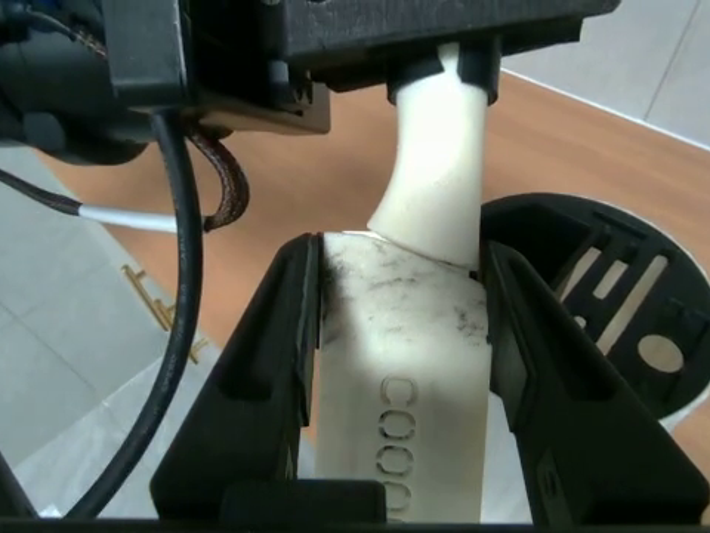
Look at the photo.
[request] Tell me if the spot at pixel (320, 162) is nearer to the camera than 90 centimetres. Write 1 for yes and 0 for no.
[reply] 1
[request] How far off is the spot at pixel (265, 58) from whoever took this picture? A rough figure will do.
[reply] 12 centimetres
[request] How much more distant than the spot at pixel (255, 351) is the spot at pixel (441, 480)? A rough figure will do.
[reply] 3 centimetres
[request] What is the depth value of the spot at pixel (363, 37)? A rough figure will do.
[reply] 11 centimetres
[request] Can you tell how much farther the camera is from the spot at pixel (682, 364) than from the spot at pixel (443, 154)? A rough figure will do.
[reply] 10 centimetres
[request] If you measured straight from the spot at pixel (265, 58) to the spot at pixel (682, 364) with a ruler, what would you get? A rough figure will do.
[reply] 22 centimetres
